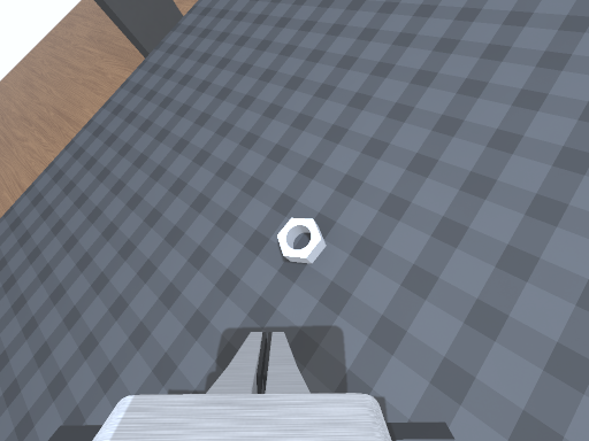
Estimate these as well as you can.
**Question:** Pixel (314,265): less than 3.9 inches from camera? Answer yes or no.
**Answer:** No.

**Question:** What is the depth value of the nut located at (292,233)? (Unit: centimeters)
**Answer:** About 18.5 centimeters.

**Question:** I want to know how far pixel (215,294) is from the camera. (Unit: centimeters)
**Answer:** About 19.4 centimeters.

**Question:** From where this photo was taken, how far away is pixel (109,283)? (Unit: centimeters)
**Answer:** About 23.1 centimeters.

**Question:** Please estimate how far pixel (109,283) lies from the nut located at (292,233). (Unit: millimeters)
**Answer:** About 163 millimeters.

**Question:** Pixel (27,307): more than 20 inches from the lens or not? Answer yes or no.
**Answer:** No.

